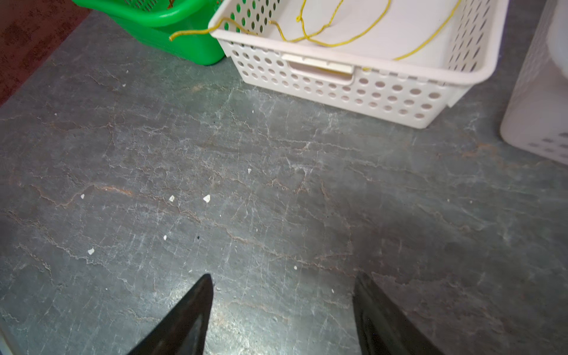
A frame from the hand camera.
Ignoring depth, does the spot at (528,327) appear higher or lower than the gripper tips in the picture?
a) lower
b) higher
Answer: a
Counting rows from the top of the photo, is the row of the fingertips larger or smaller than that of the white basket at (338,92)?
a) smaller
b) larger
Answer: b
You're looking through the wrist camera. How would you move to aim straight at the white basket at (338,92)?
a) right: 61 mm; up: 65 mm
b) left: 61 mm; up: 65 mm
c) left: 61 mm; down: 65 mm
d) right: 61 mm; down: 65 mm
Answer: a
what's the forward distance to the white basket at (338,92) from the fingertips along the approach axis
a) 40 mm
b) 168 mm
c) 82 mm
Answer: b
